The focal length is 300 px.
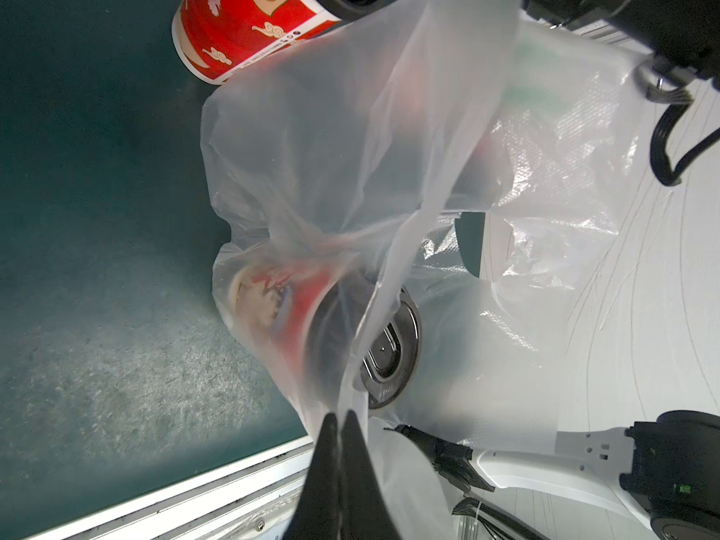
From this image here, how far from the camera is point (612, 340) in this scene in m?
0.614

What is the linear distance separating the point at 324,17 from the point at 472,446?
0.396m

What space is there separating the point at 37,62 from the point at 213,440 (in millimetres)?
309

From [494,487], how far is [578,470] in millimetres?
98

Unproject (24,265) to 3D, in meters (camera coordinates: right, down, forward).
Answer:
(-0.221, -0.003, 0.182)

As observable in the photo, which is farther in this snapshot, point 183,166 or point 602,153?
point 183,166

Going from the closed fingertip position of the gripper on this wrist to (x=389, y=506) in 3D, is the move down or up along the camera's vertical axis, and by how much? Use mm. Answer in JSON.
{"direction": "down", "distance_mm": 49}

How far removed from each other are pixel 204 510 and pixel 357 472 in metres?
0.315

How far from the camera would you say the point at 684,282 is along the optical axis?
1.840 feet

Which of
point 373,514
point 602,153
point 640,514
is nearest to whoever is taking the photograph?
point 373,514

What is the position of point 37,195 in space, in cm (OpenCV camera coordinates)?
(-21.4, -4.6, 18.3)

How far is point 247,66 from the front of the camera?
0.683 ft

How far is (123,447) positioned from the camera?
0.233 metres

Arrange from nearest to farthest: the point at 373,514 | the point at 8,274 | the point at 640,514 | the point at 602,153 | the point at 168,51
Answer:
the point at 373,514
the point at 602,153
the point at 8,274
the point at 168,51
the point at 640,514

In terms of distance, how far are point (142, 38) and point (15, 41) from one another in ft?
0.247

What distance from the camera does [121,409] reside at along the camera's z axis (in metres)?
0.230

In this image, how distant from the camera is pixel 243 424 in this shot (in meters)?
0.311

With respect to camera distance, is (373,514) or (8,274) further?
(8,274)

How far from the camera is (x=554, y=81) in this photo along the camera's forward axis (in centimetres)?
12.2

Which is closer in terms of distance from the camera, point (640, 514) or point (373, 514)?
point (373, 514)

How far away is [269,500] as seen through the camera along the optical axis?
0.341 m

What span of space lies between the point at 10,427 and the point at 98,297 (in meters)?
0.090

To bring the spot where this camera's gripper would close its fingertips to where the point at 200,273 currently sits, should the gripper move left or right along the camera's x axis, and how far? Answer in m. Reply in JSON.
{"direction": "left", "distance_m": 0.139}

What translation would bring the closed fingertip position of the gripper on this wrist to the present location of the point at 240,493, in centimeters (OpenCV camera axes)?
(-11.9, 17.2, 21.8)

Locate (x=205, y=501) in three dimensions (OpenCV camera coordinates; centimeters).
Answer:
(-15.0, 20.9, 28.5)

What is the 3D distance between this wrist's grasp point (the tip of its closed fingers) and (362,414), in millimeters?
12

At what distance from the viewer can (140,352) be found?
23.6 centimetres
